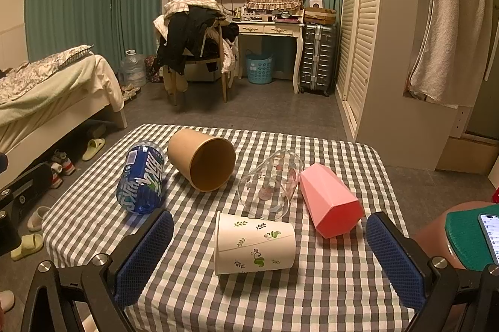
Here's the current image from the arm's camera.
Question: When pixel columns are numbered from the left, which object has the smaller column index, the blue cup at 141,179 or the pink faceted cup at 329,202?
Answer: the blue cup

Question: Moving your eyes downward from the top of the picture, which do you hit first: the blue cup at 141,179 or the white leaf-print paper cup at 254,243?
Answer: the blue cup

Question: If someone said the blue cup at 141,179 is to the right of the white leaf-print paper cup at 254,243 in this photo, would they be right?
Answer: no

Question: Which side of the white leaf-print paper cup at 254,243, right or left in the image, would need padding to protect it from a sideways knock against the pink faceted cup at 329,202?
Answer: right

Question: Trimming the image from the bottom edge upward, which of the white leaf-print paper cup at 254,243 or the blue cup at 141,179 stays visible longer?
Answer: the blue cup

